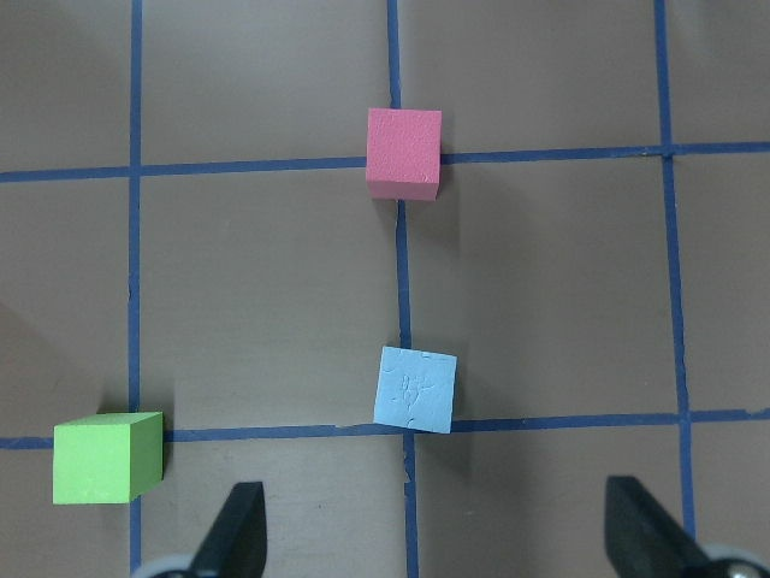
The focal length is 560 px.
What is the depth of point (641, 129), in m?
0.50
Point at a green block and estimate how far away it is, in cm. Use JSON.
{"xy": [107, 455], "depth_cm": 42.7}
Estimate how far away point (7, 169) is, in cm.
50.8
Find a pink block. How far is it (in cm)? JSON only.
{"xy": [403, 152], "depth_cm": 44.4}
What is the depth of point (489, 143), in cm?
50.5
